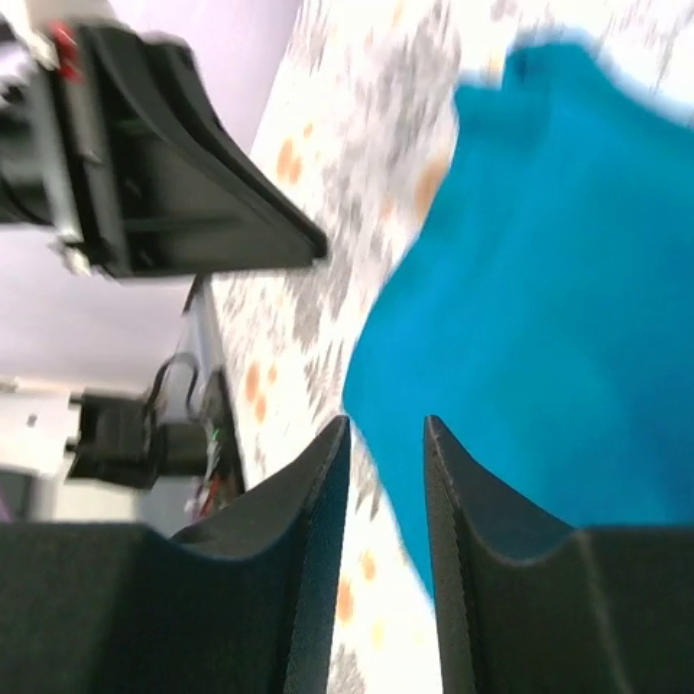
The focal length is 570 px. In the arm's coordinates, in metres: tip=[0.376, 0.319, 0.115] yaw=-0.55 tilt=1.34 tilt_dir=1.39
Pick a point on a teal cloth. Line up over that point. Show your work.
Teal cloth: pixel (616, 304)
Going straight down, the gripper lands at: (583, 444)
Offset right in the picture ≈ 0.015 m
Offset up in the picture ≈ 0.046 m
Picture right, in the arm's axes = (cos(yaw), sin(yaw)) = (cos(-0.55), sin(-0.55)) = (0.853, -0.523)
Picture up, in the arm's axes = (-sin(yaw), cos(yaw)) = (0.523, 0.853)
Move = offset right * picture right + offset up * picture up = 0.015 * (0.853, -0.523) + 0.046 * (0.523, 0.853) = (0.037, 0.031) m
Goal = tip + move = (0.376, 0.319) + (0.037, 0.031) = (0.413, 0.350) m
Distance to move = sqrt(0.037^2 + 0.031^2) = 0.048 m
Lined up to begin with (within 0.02 m)? 0.048 >= 0.02, so no
